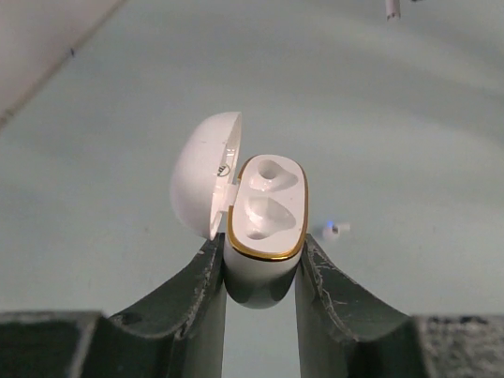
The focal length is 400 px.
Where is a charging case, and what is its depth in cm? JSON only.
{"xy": [262, 201], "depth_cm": 12.2}
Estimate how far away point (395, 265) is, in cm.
38.7
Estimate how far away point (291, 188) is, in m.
0.128
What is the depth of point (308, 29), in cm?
56.0
